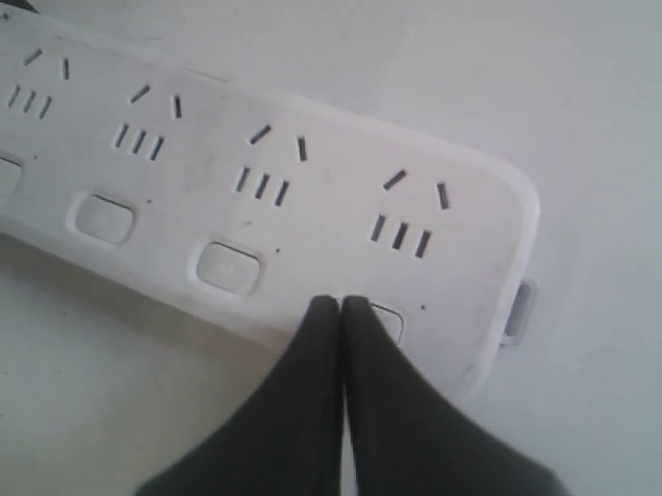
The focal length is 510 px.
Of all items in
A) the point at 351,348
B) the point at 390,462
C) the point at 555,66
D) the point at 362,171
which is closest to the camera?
the point at 390,462

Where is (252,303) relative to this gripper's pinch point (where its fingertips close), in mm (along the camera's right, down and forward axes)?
(-19, -12, 12)

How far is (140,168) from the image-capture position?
0.147 m

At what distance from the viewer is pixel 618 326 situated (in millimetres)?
149

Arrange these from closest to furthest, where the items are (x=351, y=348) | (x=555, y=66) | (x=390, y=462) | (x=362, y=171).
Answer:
1. (x=390, y=462)
2. (x=351, y=348)
3. (x=362, y=171)
4. (x=555, y=66)

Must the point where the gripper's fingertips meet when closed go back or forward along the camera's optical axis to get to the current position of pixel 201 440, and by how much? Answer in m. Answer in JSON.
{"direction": "forward", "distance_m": 0.040}

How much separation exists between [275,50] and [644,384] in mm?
163

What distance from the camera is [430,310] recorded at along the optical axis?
0.125 m

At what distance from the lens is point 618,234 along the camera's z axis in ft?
0.513

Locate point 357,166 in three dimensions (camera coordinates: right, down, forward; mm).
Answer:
(8, -16, 137)

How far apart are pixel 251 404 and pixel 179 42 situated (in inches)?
6.39

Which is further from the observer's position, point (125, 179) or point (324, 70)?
point (324, 70)

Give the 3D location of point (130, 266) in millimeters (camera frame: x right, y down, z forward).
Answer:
(-54, 11, 140)

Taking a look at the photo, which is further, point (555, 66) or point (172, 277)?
point (555, 66)

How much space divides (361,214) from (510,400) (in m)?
0.071

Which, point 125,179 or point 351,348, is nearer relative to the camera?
point 351,348

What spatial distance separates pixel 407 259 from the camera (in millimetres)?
129

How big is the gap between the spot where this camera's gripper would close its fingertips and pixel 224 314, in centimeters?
3.1

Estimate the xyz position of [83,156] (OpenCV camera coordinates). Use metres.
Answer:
(-0.072, -0.020, 0.151)

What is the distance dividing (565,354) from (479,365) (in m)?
0.044

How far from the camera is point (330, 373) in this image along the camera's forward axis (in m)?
0.094

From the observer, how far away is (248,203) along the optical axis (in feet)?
0.457

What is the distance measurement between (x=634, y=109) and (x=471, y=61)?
54mm

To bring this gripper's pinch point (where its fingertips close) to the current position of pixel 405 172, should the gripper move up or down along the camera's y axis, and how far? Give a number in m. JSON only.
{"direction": "up", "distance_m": 0.046}

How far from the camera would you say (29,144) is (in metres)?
0.154

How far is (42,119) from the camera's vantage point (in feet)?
0.511

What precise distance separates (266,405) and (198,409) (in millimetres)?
93
